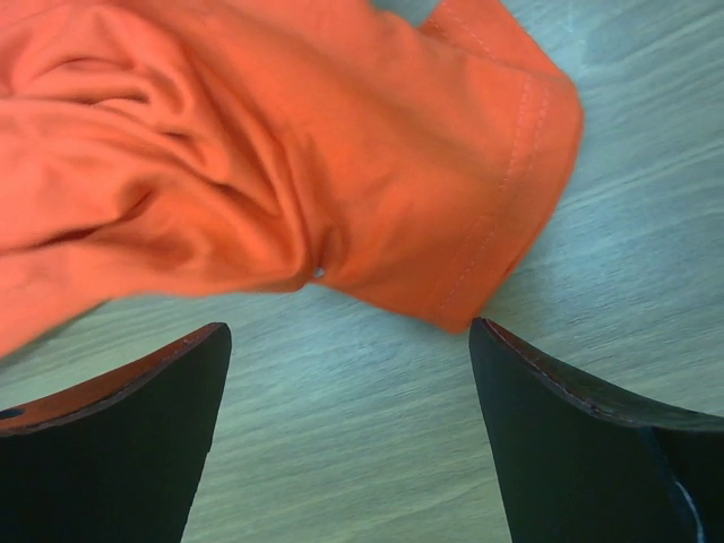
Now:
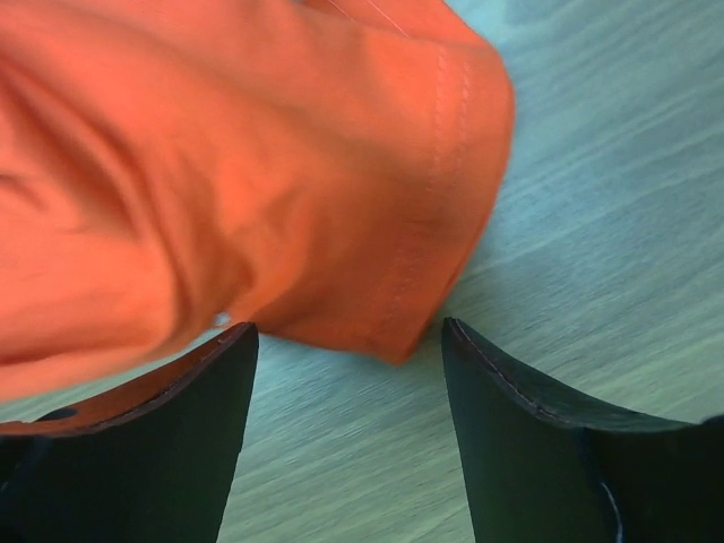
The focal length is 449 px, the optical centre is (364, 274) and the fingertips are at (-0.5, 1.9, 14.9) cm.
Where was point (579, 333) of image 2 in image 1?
[617, 333]
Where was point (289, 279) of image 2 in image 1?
[373, 250]
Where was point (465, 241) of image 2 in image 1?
[525, 237]
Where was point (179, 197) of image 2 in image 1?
[303, 169]
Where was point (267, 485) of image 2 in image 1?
[323, 429]
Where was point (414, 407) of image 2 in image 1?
[461, 378]
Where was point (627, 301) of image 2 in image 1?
[664, 311]
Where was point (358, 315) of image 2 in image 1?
[427, 288]
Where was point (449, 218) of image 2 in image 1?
[515, 215]
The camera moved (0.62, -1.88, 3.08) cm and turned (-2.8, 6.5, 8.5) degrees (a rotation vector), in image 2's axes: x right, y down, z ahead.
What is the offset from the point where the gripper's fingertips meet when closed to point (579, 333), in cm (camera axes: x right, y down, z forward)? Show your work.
Same point in image 1: (617, 333)
Lens distortion: small
Corrected for the turn = (617, 333) rotated by (2.8, -6.5, -8.5) degrees = (557, 276)
Disparity in y = 276 - 333 = -57 px
Pixels from centre = 276 - 274 = 2 px
Depth = (focal length × move down - pixels from centre × move ahead) / disparity = (449 × (-1.88) - 2 × 3.08) / (-57) = (-844.12 - 6.16) / (-57) = -850.28 / (-57) = 14.9 cm
Right of the camera = (x - centre x) × depth / focal length = (579 - 364) × 14.9 / 449 = 7.1 cm
Down from the camera = (y - centre y) × depth / focal length = (333 - 274) × 14.9 / 449 = 2.0 cm
From the fingertips = (right, down, depth) - fingertips = (7.1, 2.0, 14.9) - (-0.5, 1.9, 14.9) = (7.6, 0.1, 0.0) cm
Between the fingers? no
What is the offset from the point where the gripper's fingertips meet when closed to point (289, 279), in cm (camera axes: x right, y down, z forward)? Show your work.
Same point in image 1: (373, 250)
Lens distortion: small
Corrected for the turn = (373, 250) rotated by (2.8, -6.5, -8.5) degrees = (317, 231)
Disparity in y = 231 - 279 = -48 px
Pixels from centre = 231 - 274 = -43 px
Depth = (focal length × move down - pixels from centre × move ahead) / disparity = (449 × (-1.88) - (-43) × 3.08) / (-48) = (-844.12 - (-132.44)) / (-48) = -711.68 / (-48) = 14.8 cm
Right of the camera = (x - centre x) × depth / focal length = (289 - 364) × 14.8 / 449 = -2.5 cm
Down from the camera = (y - centre y) × depth / focal length = (279 - 274) × 14.8 / 449 = 0.2 cm
From the fingertips = (right, down, depth) - fingertips = (-2.5, 0.2, 14.8) - (-0.5, 1.9, 14.9) = (-2.0, -1.7, -0.1) cm
Between the fingers? maybe
